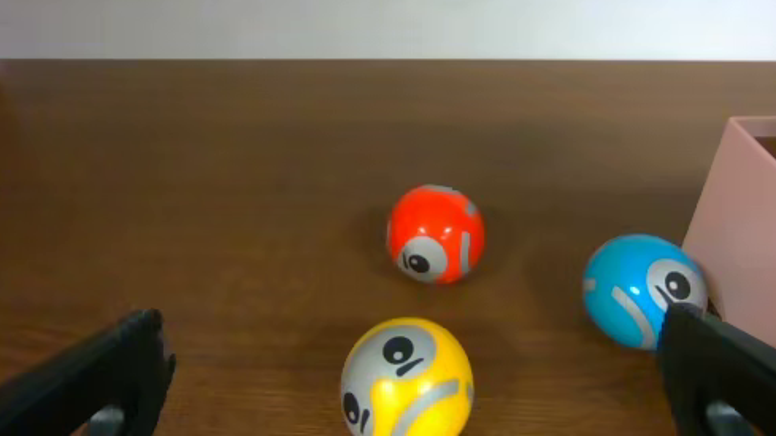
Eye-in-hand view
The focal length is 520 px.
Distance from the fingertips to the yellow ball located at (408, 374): 12.1 cm.
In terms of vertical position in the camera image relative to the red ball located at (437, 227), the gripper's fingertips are further down.
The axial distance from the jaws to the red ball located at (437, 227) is 17.1 cm.
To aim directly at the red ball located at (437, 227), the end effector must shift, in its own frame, down.
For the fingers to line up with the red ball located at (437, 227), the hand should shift 1.0 cm right.
